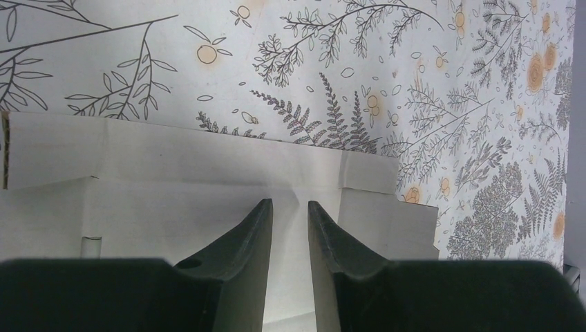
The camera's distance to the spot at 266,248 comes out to 13.0 cm.
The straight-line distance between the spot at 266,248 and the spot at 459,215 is 20.9 cm.
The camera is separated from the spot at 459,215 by 26.5 cm.
